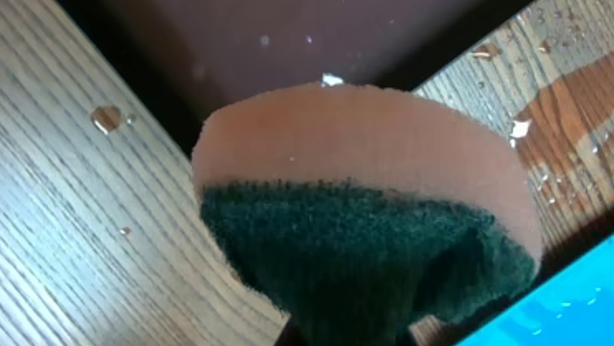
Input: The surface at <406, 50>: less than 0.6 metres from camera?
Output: yes
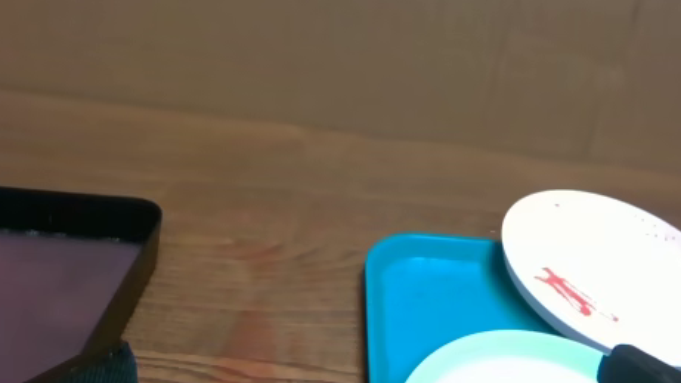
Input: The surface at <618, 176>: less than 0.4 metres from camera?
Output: no
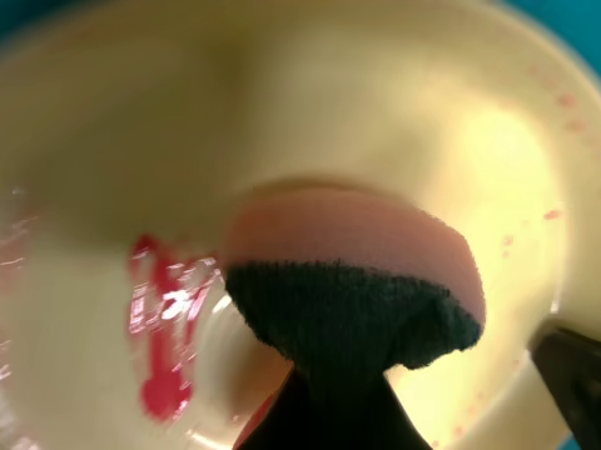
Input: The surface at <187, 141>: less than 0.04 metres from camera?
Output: no
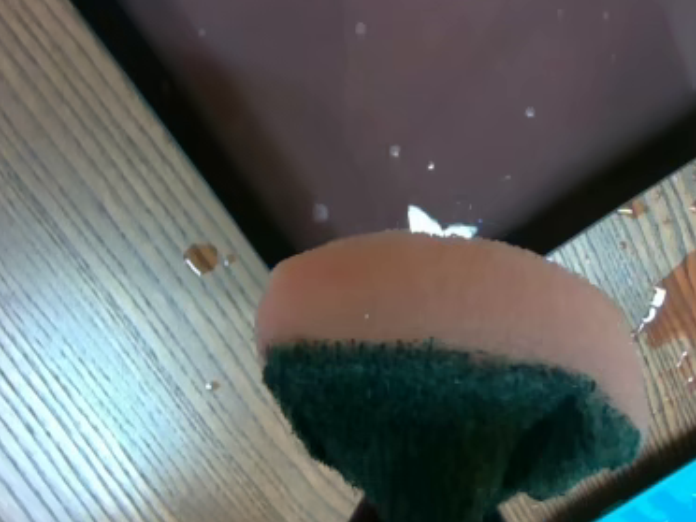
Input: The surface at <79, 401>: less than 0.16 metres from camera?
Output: no
